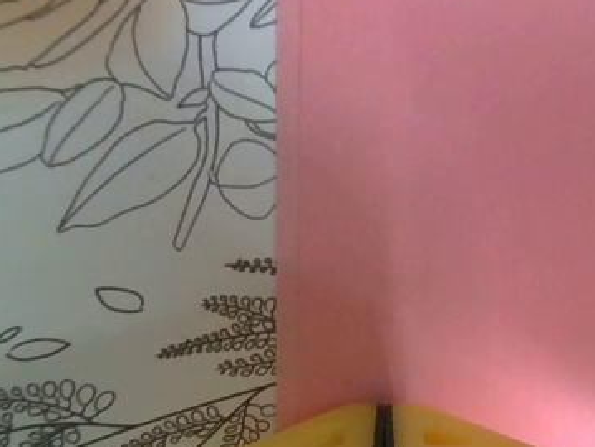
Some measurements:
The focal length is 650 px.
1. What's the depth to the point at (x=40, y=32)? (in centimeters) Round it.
About 7cm.
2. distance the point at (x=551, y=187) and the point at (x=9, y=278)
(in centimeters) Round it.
About 7cm.
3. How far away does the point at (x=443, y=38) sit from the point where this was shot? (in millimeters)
About 77mm.
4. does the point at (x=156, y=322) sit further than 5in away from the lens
No.
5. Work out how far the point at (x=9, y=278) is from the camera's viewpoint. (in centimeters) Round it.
About 7cm.
